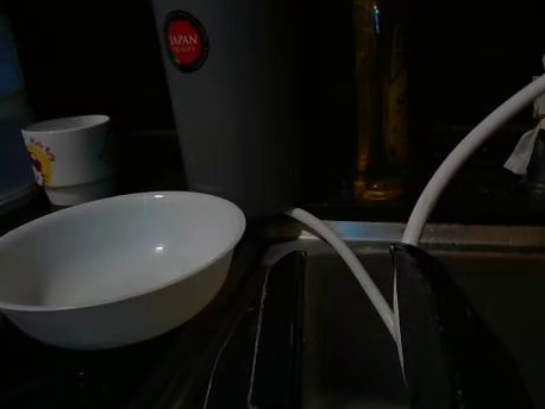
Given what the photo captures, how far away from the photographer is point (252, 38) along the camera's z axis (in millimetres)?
379

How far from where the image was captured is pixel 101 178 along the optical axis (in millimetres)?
512

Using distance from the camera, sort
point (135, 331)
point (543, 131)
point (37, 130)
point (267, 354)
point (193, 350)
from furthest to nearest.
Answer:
1. point (37, 130)
2. point (543, 131)
3. point (193, 350)
4. point (135, 331)
5. point (267, 354)

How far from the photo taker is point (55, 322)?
241 millimetres

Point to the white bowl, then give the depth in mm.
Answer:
(111, 259), 361 mm

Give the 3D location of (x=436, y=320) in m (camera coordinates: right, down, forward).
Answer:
(0.027, 0.019, 0.077)

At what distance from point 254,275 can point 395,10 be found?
0.264 m

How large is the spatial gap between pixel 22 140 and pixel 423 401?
1.779 ft

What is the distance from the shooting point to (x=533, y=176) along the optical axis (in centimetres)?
40.9

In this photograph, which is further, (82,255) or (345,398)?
(345,398)

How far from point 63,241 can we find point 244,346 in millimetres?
303

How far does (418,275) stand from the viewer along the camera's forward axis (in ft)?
0.290

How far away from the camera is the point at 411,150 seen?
18.03 inches

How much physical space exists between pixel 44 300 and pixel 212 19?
23.3cm

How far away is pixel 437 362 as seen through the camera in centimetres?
7.2

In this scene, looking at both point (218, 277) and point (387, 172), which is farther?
point (387, 172)

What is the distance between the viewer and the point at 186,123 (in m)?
0.422

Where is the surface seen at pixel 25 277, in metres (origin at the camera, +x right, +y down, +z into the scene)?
(-0.156, 0.046, 0.314)
